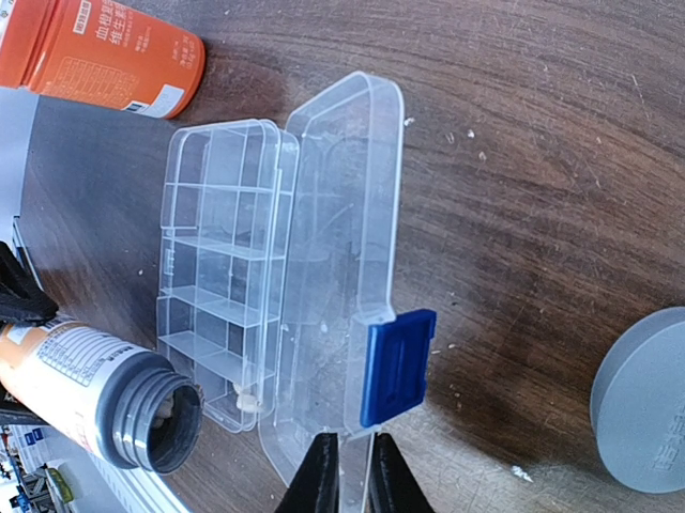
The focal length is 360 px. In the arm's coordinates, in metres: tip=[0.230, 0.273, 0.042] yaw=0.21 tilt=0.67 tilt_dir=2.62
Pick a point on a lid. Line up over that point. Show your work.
Lid: at (638, 389)
Spot straight below the gripper: (353, 448)
Gap right in the image ≈ 0.074 m
Gap up in the image ≈ 0.019 m
Image right, in the arm's axes = (cos(yaw), sin(yaw)) = (cos(0.21), sin(0.21)) = (0.978, 0.208)
Image up, in the arm's axes = (-sin(yaw), cos(yaw)) = (-0.208, 0.978)
Move = gap right × image right + gap up × image up = 0.074 × (0.978, 0.208) + 0.019 × (-0.208, 0.978) = (0.068, 0.034) m
Target = tip + move = (0.230, 0.273) + (0.068, 0.034) = (0.298, 0.307) m
Length of the move = √(0.068² + 0.034²) = 0.076 m
Lined up before moving (within 0.02 m)? 0.076 ≥ 0.02, so no
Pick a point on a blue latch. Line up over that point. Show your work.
Blue latch: at (398, 350)
Spot straight below the gripper: (353, 448)
Gap right in the image ≈ 0.017 m
Gap up in the image ≈ 0.033 m
Image right, in the arm's axes = (cos(yaw), sin(yaw)) = (cos(0.21), sin(0.21)) = (0.978, 0.208)
Image up, in the arm's axes = (-sin(yaw), cos(yaw)) = (-0.208, 0.978)
Move = gap right × image right + gap up × image up = 0.017 × (0.978, 0.208) + 0.033 × (-0.208, 0.978) = (0.010, 0.036) m
Target = tip + move = (0.230, 0.273) + (0.010, 0.036) = (0.240, 0.309) m
Length of the move = √(0.010² + 0.036²) = 0.037 m
Lined up before moving (within 0.02 m)? 0.037 ≥ 0.02, so no
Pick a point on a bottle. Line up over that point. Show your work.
Bottle: at (112, 394)
Spot straight below the gripper: (353, 448)
Gap right in the image ≈ -0.077 m
Gap up in the image ≈ 0.007 m
Image right, in the arm's axes = (cos(yaw), sin(yaw)) = (cos(0.21), sin(0.21)) = (0.978, 0.208)
Image up, in the arm's axes = (-sin(yaw), cos(yaw)) = (-0.208, 0.978)
Move = gap right × image right + gap up × image up = -0.077 × (0.978, 0.208) + 0.007 × (-0.208, 0.978) = (-0.077, -0.009) m
Target = tip + move = (0.230, 0.273) + (-0.077, -0.009) = (0.153, 0.264) m
Length of the move = √((-0.077)² + (-0.009)²) = 0.078 m
Lined up before moving (within 0.02 m)? 0.078 ≥ 0.02, so no
